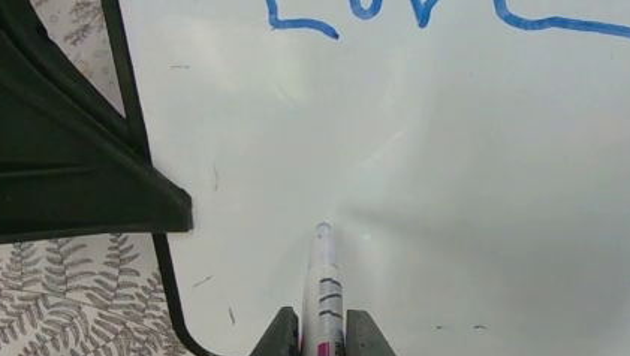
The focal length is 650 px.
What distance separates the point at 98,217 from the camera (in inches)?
9.08

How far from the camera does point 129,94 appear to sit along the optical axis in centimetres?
22.2

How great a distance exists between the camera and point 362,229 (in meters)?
0.218

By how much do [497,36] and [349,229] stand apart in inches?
3.07

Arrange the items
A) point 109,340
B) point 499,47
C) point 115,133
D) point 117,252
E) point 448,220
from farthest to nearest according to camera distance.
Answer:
point 117,252, point 109,340, point 115,133, point 448,220, point 499,47

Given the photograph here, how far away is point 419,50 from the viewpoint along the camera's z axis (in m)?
0.189

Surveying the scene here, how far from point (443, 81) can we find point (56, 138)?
0.128 metres

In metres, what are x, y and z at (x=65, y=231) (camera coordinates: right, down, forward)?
(-0.088, 0.019, 0.227)

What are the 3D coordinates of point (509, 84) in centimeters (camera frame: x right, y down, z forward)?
(5.5, -2.6, 18.6)

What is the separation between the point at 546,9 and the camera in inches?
6.91

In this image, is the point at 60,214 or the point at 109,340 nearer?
the point at 60,214

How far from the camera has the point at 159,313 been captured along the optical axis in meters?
0.298

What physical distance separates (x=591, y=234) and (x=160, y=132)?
0.144 meters

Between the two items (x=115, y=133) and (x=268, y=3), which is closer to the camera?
(x=268, y=3)

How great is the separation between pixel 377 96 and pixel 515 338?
9.7cm

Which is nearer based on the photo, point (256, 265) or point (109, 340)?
point (256, 265)

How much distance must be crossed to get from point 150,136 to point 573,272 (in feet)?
0.486

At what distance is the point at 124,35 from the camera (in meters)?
0.213

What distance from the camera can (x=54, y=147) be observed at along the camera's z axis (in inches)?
8.69

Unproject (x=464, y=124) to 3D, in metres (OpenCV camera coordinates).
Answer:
(0.044, -0.015, 0.194)

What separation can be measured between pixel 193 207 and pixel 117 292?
10.1 cm

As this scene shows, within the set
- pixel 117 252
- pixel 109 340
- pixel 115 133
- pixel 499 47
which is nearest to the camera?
pixel 499 47

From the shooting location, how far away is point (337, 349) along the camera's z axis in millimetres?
130
